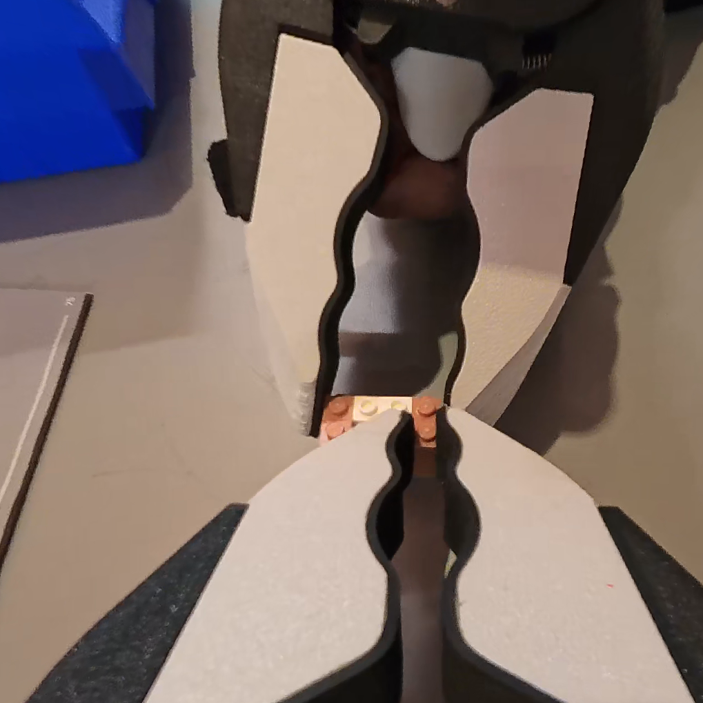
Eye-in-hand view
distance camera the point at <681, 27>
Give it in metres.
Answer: Roughly 0.268 metres from the viewpoint.
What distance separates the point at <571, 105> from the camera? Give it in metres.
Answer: I'd estimate 0.132 metres.
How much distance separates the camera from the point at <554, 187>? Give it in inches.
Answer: I'd estimate 5.2 inches.
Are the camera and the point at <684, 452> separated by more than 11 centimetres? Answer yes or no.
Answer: Yes
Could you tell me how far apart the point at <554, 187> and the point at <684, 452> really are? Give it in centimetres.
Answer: I get 10.1 centimetres.
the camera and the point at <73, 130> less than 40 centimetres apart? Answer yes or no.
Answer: Yes
